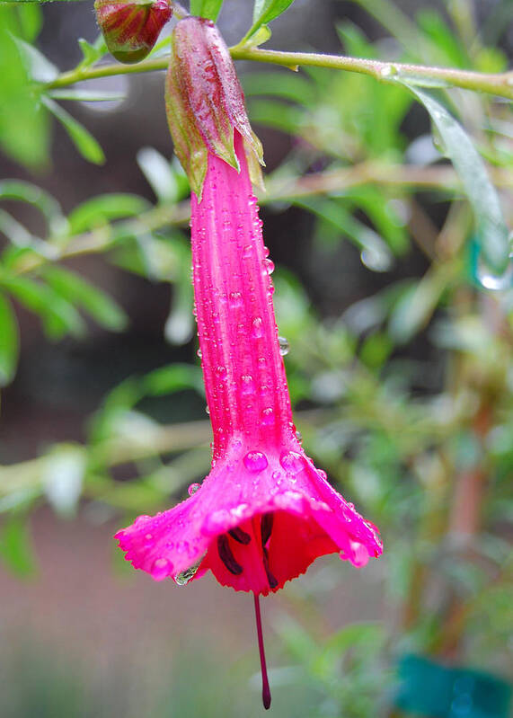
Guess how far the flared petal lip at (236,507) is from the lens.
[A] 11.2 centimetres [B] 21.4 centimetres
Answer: [A] 11.2 centimetres
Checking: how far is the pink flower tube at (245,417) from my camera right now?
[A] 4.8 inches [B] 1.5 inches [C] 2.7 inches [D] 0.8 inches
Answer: [A] 4.8 inches
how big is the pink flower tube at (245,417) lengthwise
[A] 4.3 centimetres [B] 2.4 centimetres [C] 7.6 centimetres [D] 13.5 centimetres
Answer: [C] 7.6 centimetres
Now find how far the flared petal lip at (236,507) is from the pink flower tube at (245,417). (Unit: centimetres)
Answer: 1.3 centimetres
